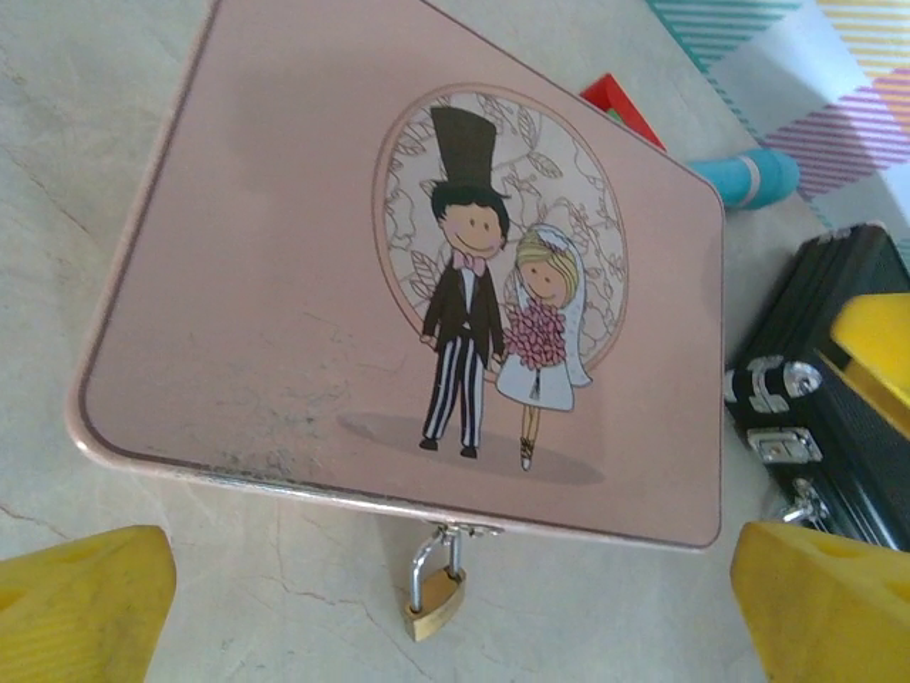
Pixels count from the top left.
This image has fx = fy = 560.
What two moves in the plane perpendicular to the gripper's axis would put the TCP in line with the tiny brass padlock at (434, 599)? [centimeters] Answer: left by 0.6 cm, then down by 12.4 cm
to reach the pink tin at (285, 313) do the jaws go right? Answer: no
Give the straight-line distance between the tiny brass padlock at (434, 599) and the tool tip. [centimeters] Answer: 15.5 cm
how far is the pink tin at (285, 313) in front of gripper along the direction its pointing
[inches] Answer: 2.9 in
